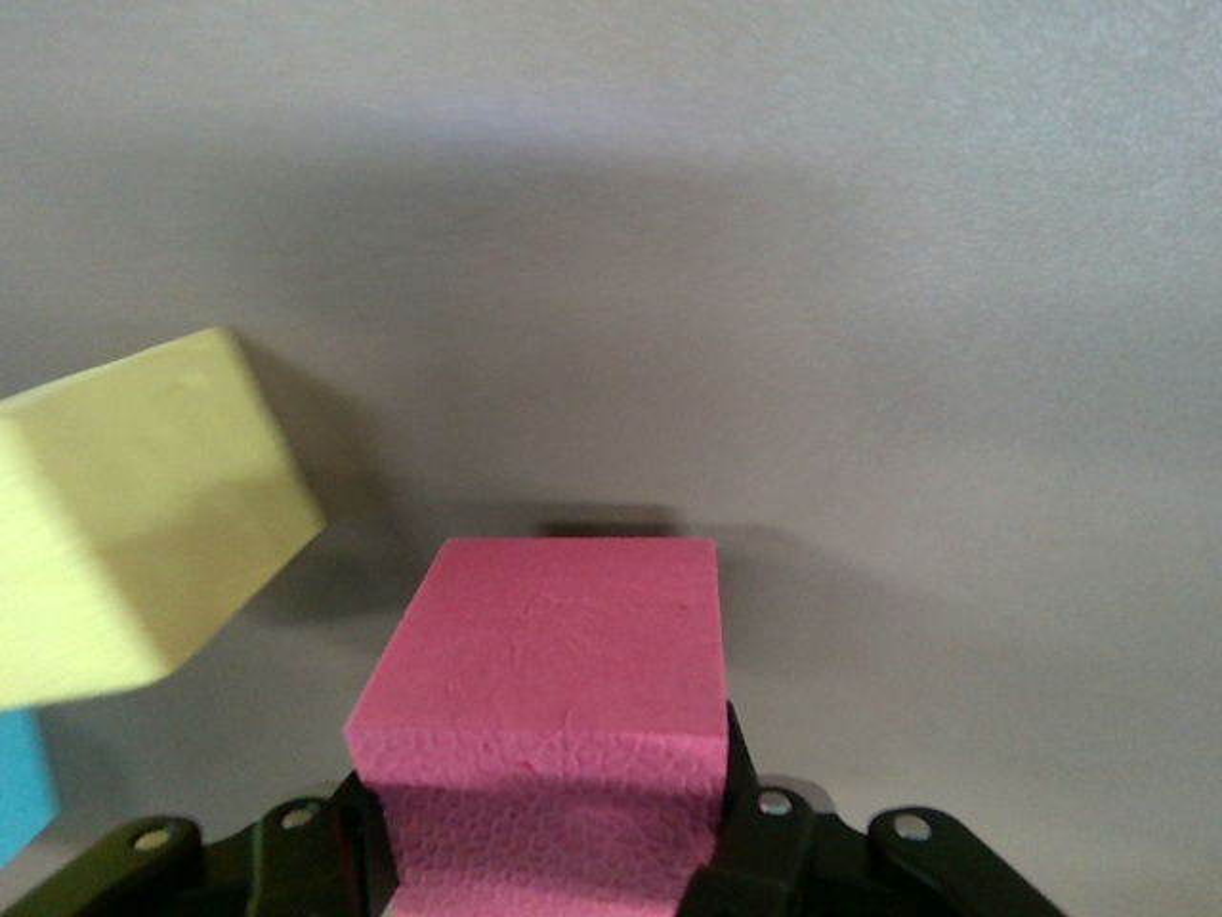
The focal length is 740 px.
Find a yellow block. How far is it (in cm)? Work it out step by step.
Location: (155, 497)
Edge pixels: (80, 375), (178, 664)
Size in the image = √((178 − 80)² + (664 − 375)²) = 305 px
Real size ≈ 6.1 cm
Distance = focal length × real size ÷ size in the image = 740 × 6.1 ÷ 305 = 14.8 cm
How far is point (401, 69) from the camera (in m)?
0.150
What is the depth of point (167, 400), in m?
0.162
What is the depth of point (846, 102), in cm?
13.9
